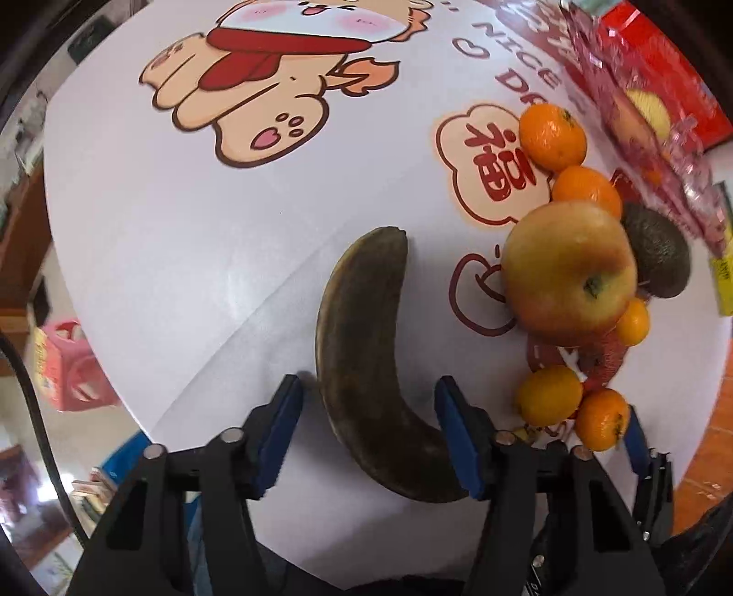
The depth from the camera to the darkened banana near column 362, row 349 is 0.10 meters.
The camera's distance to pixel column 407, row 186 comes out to 0.13 meters.
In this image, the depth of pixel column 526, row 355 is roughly 0.13 meters.
